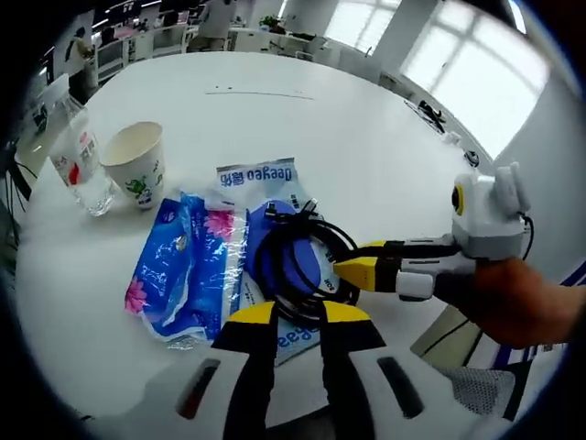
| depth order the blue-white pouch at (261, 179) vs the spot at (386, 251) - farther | The blue-white pouch at (261, 179) |
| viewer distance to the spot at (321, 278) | 0.193 m |
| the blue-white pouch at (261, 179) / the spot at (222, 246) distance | 0.099 m |
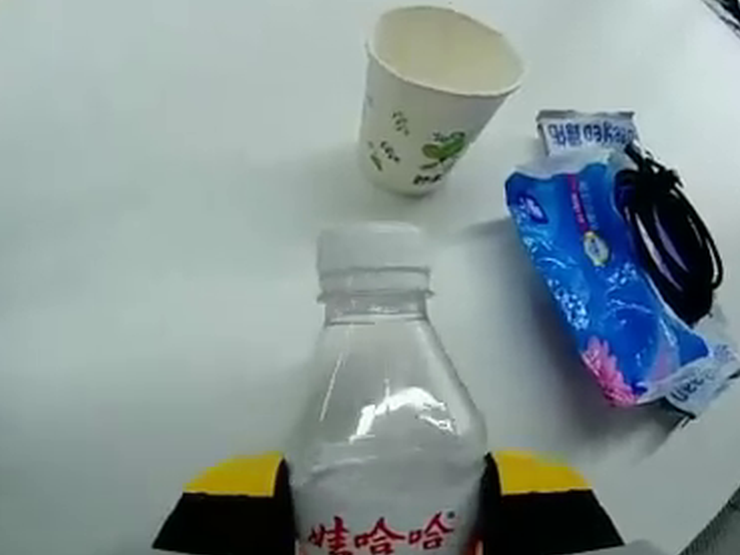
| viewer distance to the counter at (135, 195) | 0.196 m |
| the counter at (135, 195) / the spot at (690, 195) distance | 0.417 m |
